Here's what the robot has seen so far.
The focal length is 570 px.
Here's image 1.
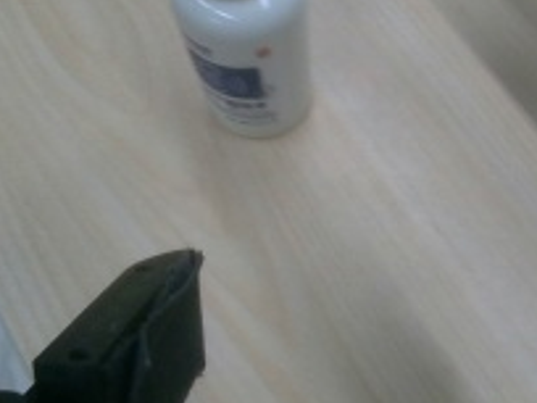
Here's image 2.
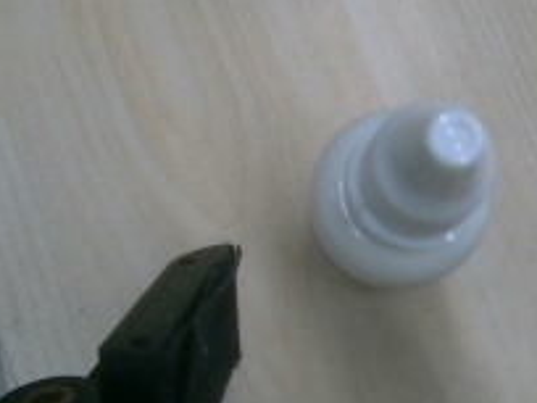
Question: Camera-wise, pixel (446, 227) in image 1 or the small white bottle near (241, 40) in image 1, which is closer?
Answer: the small white bottle near (241, 40) in image 1

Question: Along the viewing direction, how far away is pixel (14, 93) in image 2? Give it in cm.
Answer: 15.5 centimetres

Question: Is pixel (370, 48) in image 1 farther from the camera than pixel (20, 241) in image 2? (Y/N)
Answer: Y

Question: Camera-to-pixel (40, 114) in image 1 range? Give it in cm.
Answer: 18.2 centimetres

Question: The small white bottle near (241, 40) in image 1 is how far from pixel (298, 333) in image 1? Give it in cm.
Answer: 7.5 centimetres

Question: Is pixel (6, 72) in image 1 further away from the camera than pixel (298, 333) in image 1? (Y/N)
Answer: Y

